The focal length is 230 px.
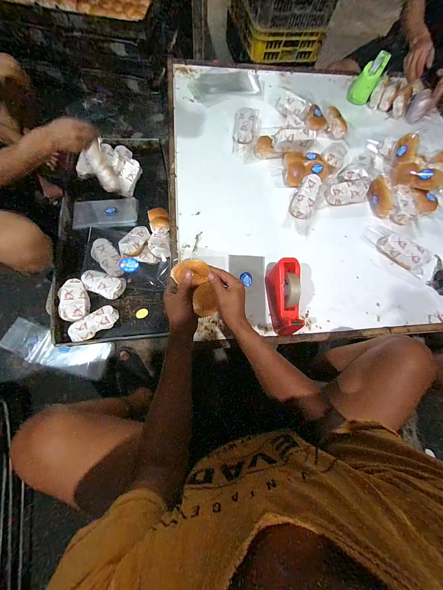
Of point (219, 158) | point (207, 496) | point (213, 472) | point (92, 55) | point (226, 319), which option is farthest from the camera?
point (92, 55)

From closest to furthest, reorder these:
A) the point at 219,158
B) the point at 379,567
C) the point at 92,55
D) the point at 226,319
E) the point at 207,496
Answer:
the point at 379,567
the point at 207,496
the point at 226,319
the point at 219,158
the point at 92,55

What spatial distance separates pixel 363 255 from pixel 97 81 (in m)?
1.591

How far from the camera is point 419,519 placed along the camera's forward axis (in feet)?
0.585

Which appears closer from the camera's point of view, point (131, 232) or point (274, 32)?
point (131, 232)

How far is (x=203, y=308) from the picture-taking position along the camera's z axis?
18.29 inches

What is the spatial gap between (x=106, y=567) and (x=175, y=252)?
2.075ft

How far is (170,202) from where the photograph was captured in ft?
2.489

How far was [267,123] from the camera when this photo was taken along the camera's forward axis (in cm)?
91.8

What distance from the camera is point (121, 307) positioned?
0.768 meters

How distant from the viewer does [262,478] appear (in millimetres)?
281

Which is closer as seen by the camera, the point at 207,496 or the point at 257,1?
the point at 207,496

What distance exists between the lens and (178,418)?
41.9cm

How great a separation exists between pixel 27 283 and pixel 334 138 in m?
1.383

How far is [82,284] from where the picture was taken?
73.5cm

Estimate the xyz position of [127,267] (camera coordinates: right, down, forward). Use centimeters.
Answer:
(-19.7, -5.7, 47.1)

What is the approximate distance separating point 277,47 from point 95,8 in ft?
3.110

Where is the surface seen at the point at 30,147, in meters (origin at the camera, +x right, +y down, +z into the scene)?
(-0.445, -0.345, 0.527)

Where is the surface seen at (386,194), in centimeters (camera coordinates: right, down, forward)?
(56.8, -34.7, 78.1)

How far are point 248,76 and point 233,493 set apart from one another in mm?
1437

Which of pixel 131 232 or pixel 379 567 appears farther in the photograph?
pixel 131 232

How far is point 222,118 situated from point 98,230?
67.1 cm

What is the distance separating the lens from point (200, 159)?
0.832m
